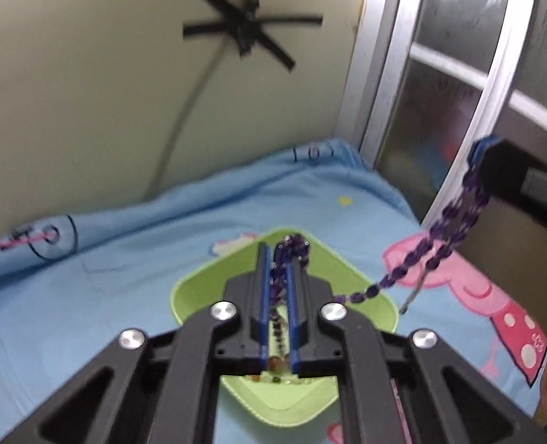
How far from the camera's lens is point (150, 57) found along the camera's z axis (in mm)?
268

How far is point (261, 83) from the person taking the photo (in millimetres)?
393

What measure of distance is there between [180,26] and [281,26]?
0.502 ft

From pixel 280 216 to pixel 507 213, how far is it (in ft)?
1.328

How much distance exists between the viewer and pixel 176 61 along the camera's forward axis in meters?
0.292

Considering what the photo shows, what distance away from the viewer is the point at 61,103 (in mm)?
231

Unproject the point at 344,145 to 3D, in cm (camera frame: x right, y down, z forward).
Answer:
(13.4, -14.4, 53.2)

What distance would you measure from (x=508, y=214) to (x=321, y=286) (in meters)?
0.498

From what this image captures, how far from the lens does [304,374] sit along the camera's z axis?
0.075m

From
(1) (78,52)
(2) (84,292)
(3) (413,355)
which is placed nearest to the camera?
(3) (413,355)

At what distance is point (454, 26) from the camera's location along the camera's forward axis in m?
0.345

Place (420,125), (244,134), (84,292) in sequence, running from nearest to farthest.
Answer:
(84,292), (244,134), (420,125)

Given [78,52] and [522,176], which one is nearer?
[522,176]

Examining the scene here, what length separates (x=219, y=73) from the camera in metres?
0.339

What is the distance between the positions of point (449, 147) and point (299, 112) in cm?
29.0

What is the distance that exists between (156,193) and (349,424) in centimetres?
39.4

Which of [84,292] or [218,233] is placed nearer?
[84,292]

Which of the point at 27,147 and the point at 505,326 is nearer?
the point at 27,147

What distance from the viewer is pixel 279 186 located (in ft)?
1.496

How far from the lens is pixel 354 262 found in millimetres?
372

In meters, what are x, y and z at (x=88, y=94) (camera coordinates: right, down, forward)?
(-0.200, -0.131, 0.247)

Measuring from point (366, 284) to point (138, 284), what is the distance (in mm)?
252

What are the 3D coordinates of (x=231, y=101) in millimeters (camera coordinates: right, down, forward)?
(-59, -166, 381)
